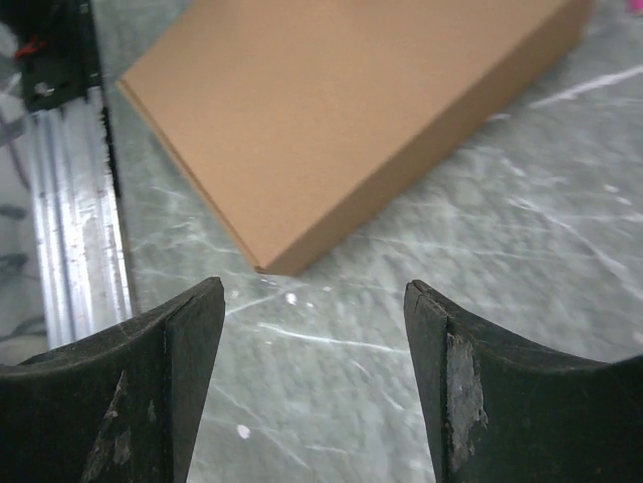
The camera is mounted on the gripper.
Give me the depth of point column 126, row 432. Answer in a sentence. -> The depth is 7.8cm.
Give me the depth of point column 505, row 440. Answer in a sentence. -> The depth is 6.5cm.
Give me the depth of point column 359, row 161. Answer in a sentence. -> The depth is 22.9cm.
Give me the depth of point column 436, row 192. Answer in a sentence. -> The depth is 27.7cm.
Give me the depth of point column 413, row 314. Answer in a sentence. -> The depth is 13.3cm.
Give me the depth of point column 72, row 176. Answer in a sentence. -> The depth is 36.5cm.
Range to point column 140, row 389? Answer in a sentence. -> The depth is 8.4cm.
